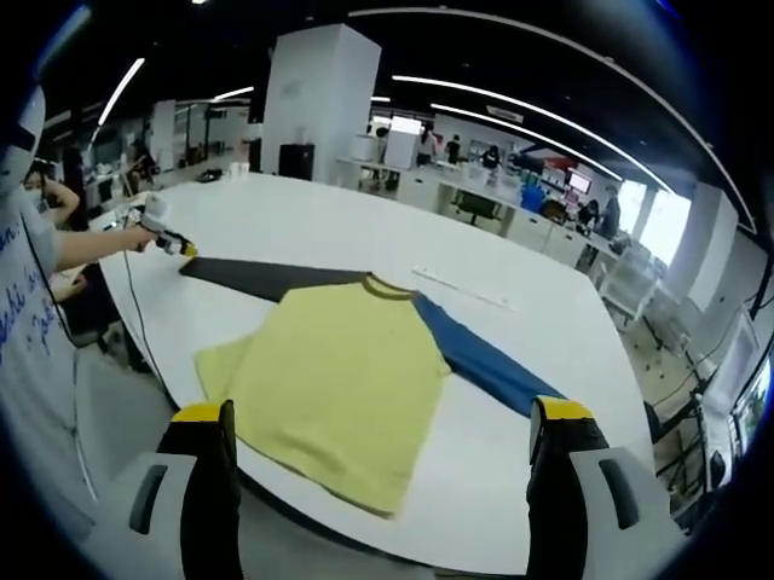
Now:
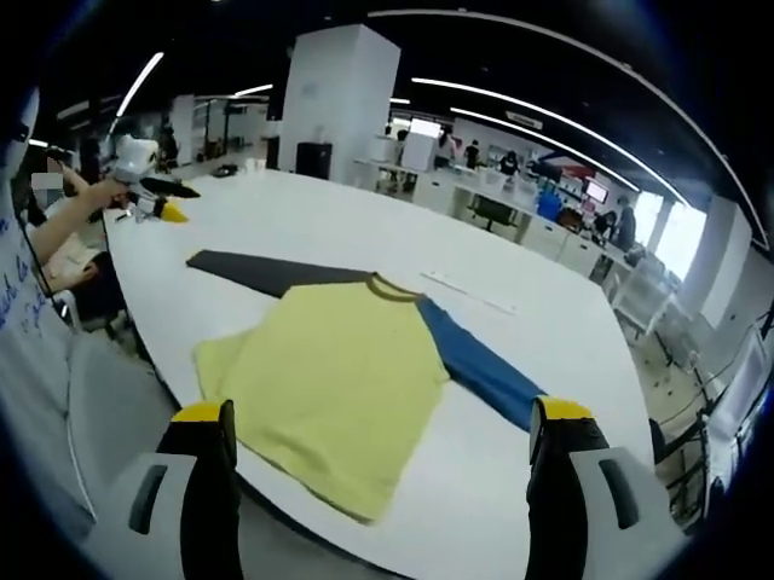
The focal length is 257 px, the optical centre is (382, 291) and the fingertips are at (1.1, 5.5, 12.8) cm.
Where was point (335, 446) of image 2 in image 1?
[345, 446]
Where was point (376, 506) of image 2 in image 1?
[393, 500]
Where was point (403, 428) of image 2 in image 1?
[410, 422]
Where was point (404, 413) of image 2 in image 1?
[410, 408]
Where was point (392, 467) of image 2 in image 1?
[404, 460]
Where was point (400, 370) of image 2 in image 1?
[403, 366]
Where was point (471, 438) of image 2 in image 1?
[475, 427]
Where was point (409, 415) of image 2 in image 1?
[415, 409]
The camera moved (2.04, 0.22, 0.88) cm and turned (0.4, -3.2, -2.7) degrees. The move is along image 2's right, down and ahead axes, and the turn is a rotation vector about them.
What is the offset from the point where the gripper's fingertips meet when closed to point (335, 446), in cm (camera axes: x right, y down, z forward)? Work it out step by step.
Same point in image 1: (345, 446)
Lens distortion: too large to triangulate
Depth: about 26.2 cm
Right of the camera: about -5.6 cm
Down from the camera: about 18.6 cm
From the fingertips = (right, down, depth) - fingertips = (-5.6, 18.6, 26.2) - (1.1, 5.5, 12.8) = (-6.7, 13.1, 13.4) cm
If I closed now, would that point be between the fingertips? no
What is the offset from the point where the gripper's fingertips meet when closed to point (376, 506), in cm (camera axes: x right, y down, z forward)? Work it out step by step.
Same point in image 1: (393, 500)
Lens distortion: too large to triangulate
Depth: about 20.5 cm
Right of the camera: about -0.7 cm
Down from the camera: about 23.5 cm
From the fingertips = (right, down, depth) - fingertips = (-0.7, 23.5, 20.5) - (1.1, 5.5, 12.8) = (-1.8, 18.0, 7.7) cm
If I closed now, would that point be between the fingertips? no
